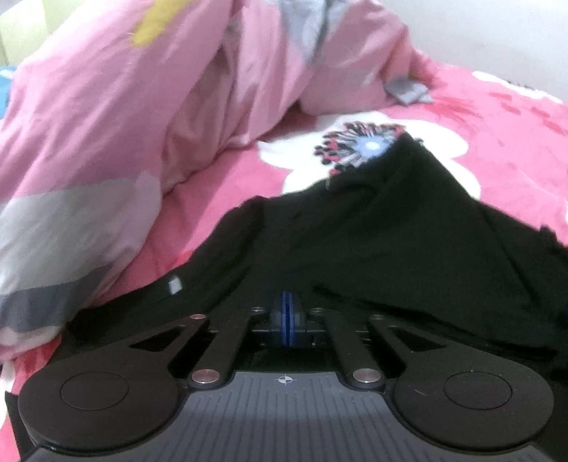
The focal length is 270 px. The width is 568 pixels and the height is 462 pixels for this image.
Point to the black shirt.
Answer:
(394, 230)

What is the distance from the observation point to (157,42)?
0.557ft

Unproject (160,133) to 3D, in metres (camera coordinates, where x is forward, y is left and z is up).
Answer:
(0.209, 0.106, 0.085)

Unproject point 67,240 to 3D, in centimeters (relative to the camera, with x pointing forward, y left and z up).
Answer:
(14.1, 14.5, -0.6)

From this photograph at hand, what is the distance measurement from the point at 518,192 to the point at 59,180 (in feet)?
1.507

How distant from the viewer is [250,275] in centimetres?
20.6

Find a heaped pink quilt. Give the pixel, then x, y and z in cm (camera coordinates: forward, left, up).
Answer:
(140, 121), at (17.6, 11.0, 8.4)

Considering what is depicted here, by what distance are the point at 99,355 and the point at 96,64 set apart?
0.186 metres

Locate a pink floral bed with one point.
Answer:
(522, 139)

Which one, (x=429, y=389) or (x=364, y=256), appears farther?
(x=364, y=256)

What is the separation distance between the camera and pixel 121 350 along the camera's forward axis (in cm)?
6.6

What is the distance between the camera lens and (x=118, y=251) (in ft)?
0.667

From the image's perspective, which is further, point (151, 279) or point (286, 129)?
point (286, 129)

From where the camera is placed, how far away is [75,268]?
0.509ft

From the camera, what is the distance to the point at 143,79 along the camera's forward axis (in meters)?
0.167

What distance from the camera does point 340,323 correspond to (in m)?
0.093

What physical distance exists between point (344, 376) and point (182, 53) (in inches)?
10.58

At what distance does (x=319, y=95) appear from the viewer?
319mm

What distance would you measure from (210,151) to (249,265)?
175mm
